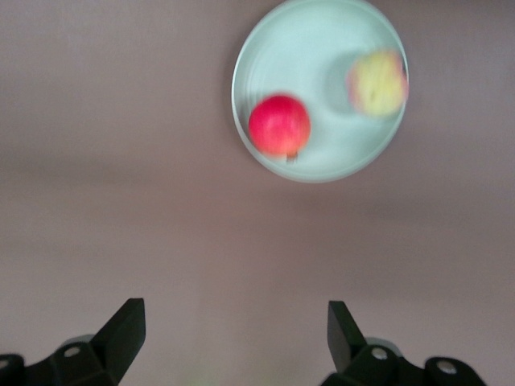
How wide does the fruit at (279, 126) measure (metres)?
about 0.078 metres

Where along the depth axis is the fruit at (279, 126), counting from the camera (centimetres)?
about 36.5 centimetres

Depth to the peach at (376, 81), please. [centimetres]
about 36.1 centimetres

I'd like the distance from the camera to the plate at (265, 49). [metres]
about 0.391 metres

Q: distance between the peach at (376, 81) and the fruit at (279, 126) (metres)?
about 0.124 metres

